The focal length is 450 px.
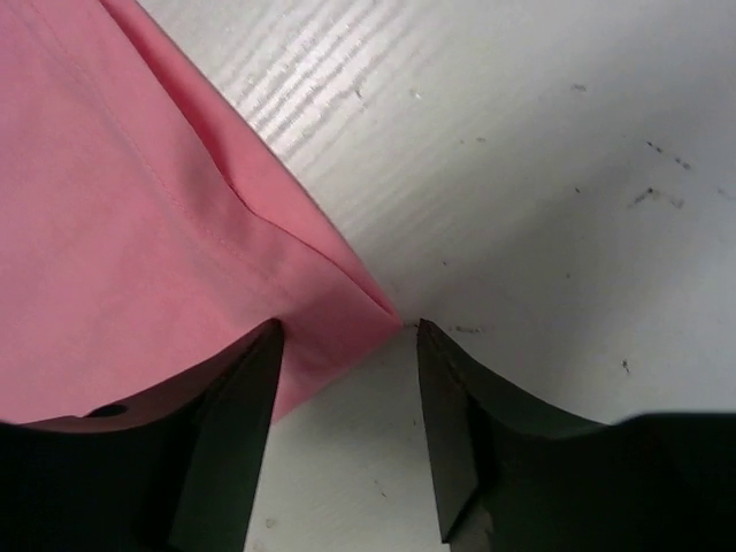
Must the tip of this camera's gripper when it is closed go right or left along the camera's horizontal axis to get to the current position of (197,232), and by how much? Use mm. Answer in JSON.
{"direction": "left", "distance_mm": 48}

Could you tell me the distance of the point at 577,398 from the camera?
14.9 cm

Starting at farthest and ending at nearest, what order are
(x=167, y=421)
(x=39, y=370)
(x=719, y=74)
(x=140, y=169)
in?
(x=39, y=370), (x=140, y=169), (x=719, y=74), (x=167, y=421)

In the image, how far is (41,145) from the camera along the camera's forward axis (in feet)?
0.453

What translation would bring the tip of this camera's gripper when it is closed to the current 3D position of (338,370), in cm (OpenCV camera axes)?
(-0.4, 1.3, 0.3)

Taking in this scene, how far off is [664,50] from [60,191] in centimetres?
18.0

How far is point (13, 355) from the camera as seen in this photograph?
0.534 feet

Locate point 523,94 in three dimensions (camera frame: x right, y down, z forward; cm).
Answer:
(4.2, -5.1, 12.2)

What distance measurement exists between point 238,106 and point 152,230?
1.90 inches

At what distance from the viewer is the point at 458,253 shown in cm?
13.8

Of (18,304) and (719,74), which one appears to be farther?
(18,304)

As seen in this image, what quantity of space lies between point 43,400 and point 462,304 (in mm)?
159

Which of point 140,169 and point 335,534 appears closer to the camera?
point 140,169

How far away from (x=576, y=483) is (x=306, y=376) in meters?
0.119

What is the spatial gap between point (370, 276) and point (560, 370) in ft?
0.228

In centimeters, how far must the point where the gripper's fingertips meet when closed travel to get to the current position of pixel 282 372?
2.8

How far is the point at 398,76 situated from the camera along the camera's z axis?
12.4 centimetres

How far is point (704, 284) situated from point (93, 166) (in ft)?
0.622

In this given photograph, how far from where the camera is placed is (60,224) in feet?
0.477

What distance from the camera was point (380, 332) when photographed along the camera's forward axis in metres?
0.147

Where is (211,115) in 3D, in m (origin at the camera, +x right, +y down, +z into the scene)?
(-0.046, -0.049, 0.131)

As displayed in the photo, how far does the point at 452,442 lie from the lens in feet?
0.288

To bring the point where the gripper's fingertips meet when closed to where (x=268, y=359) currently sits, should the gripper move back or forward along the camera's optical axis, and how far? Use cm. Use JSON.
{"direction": "back", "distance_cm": 2.6}

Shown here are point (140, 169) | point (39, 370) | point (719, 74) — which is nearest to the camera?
point (719, 74)

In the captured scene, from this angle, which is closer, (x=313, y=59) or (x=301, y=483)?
(x=313, y=59)

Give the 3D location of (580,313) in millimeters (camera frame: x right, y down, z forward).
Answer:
(66, 9, 140)

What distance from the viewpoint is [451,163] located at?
130 millimetres
